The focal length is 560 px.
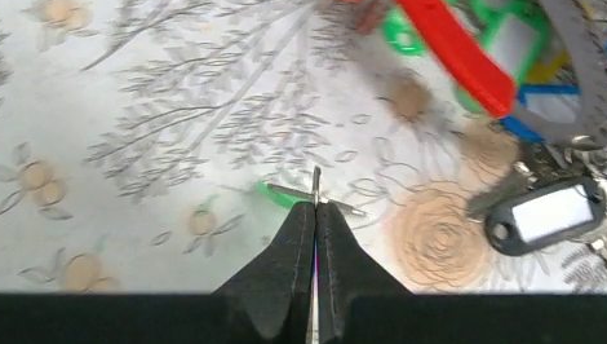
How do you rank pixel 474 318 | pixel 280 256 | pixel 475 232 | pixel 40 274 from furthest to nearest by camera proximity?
pixel 475 232, pixel 40 274, pixel 280 256, pixel 474 318

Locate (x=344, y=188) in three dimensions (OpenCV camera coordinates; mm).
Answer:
(15, 6, 205)

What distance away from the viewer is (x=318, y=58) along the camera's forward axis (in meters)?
0.211

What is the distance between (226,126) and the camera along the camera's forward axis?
8.01 inches

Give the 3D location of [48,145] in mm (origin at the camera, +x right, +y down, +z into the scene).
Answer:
(-88, -9, 195)

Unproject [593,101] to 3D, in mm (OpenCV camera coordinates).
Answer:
(108, -26, 199)

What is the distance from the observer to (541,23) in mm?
215

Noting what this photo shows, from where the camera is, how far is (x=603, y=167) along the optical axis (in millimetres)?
214

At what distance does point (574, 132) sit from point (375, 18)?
0.089 meters

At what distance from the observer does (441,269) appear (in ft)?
0.675

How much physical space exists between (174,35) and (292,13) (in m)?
0.045

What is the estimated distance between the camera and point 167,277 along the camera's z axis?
0.636 ft

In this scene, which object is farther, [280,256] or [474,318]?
[280,256]

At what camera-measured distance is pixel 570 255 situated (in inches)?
8.38

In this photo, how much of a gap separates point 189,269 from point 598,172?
160 millimetres

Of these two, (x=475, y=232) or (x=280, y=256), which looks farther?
(x=475, y=232)

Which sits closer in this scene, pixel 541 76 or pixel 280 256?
pixel 280 256

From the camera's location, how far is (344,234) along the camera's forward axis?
0.383 feet

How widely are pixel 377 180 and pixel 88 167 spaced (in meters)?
0.103

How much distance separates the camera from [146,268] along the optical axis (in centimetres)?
19.3

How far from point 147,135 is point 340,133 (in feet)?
0.229

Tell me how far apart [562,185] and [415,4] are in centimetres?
9.9

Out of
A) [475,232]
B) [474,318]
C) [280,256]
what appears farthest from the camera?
[475,232]
